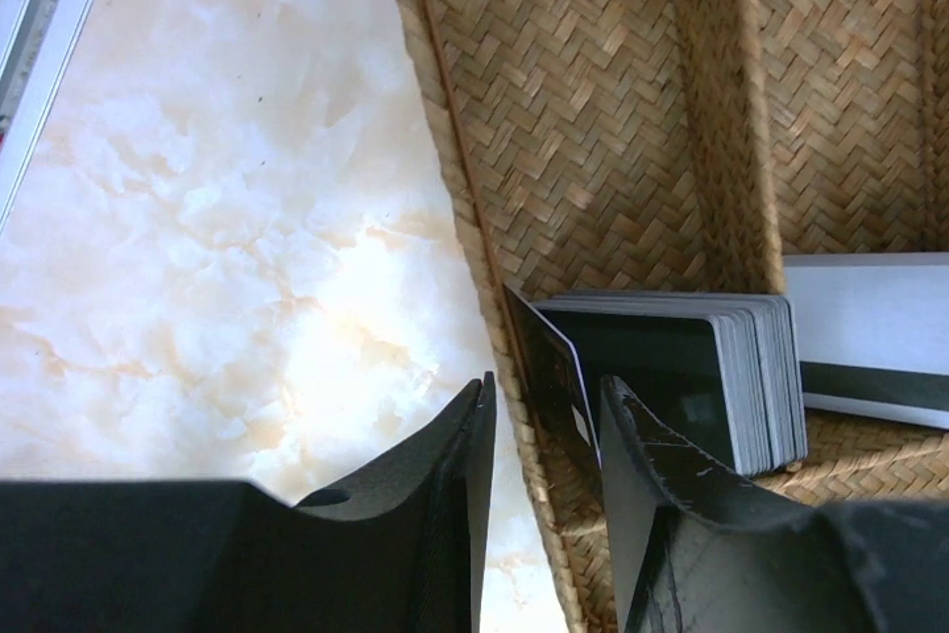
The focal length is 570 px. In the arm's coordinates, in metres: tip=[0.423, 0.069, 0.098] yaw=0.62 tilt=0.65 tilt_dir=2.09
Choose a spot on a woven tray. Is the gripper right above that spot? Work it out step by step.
Woven tray: at (729, 132)
Spot straight below the gripper: (536, 349)
Error right in the image ≈ 0.057 m
Error up in the image ≈ 0.068 m
Image right, in the arm's axes = (cos(yaw), sin(yaw)) = (cos(0.62), sin(0.62)) = (0.814, 0.581)
Image up, in the arm's axes = (-sin(yaw), cos(yaw)) = (-0.581, 0.814)
Move = error right × image right + error up × image up = 0.057 × (0.814, 0.581) + 0.068 × (-0.581, 0.814) = (0.007, 0.088) m
Goal = tip + move = (0.423, 0.069) + (0.007, 0.088) = (0.430, 0.157) m
Distance to move = √(0.007² + 0.088²) = 0.088 m
Lined up (within 0.02 m)? 0.088 ≥ 0.02, so no
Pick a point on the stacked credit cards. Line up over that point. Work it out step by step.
Stacked credit cards: at (716, 369)
Spot straight below the gripper: (536, 349)
Error right in the image ≈ 0.049 m
Error up in the image ≈ 0.001 m
Image right, in the arm's axes = (cos(yaw), sin(yaw)) = (cos(0.62), sin(0.62)) = (0.814, 0.581)
Image up, in the arm's axes = (-sin(yaw), cos(yaw)) = (-0.581, 0.814)
Move = error right × image right + error up × image up = 0.049 × (0.814, 0.581) + 0.001 × (-0.581, 0.814) = (0.039, 0.029) m
Goal = tip + move = (0.423, 0.069) + (0.039, 0.029) = (0.462, 0.098) m
Distance to move = √(0.039² + 0.029²) = 0.049 m
Lined up before the move (within 0.02 m)? 0.049 ≥ 0.02, so no
